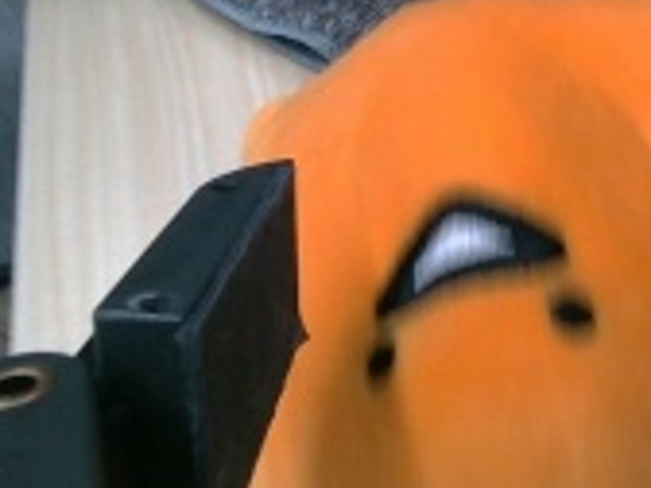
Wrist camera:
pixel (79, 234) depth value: 27 cm
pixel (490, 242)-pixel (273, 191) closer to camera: Pixel (273, 191)
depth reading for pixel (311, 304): 13 cm
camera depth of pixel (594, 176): 12 cm
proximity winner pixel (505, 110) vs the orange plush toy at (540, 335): The orange plush toy at (540, 335)
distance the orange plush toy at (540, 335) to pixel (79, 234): 19 cm
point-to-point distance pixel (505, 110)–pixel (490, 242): 3 cm
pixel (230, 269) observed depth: 8 cm
